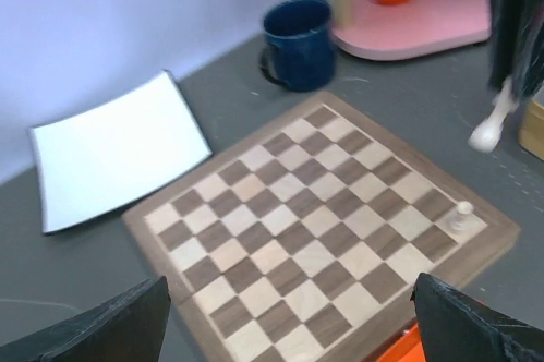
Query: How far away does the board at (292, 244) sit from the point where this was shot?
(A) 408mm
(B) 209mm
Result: A
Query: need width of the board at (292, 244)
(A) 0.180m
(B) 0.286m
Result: B
